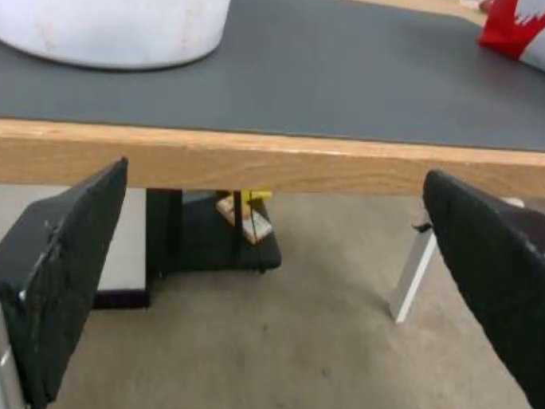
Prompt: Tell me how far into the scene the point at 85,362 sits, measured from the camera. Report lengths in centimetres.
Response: It's roughly 97.5 cm from the lens.

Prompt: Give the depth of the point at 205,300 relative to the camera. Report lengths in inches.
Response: Roughly 46.9 in.

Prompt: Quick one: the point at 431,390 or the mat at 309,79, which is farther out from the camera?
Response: It's the point at 431,390.

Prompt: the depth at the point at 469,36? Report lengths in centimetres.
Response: It's roughly 58.9 cm from the lens.

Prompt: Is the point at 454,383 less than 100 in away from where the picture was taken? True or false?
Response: true

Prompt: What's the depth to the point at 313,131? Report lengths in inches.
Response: I'd estimate 10.5 in.

